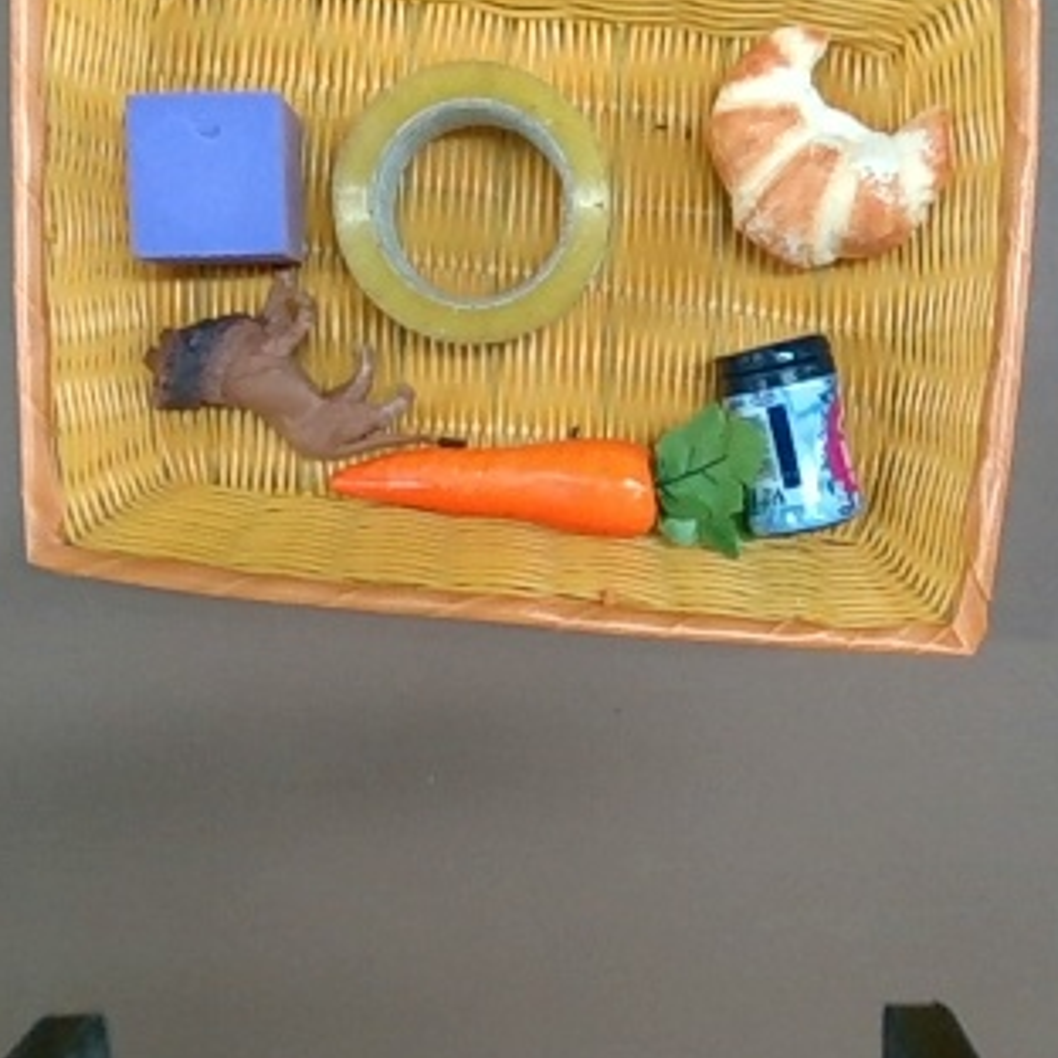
Operator: Suppose the croissant at pixel (x=825, y=188) and the tape at pixel (x=432, y=103) swapped positions. From the camera's view, which side of the tape at pixel (x=432, y=103) would the croissant at pixel (x=825, y=188) sit on, left or right?
Robot: left
Operator: Knock the croissant at pixel (x=825, y=188) into the tape at pixel (x=432, y=103): which way does the tape at pixel (x=432, y=103) go on camera, right or left?
Robot: left
